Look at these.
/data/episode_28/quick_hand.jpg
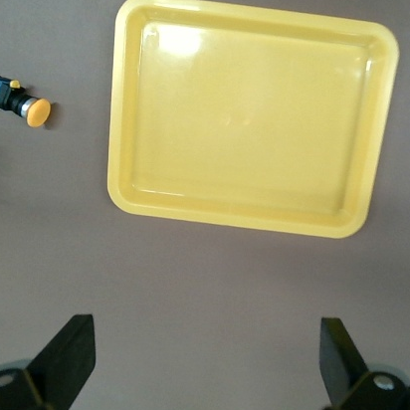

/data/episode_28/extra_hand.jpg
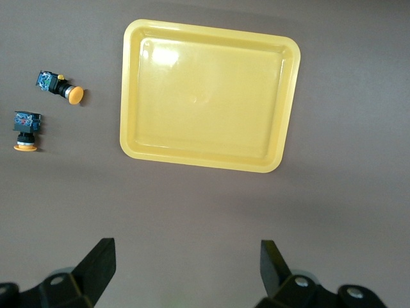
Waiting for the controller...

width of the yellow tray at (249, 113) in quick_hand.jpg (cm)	34
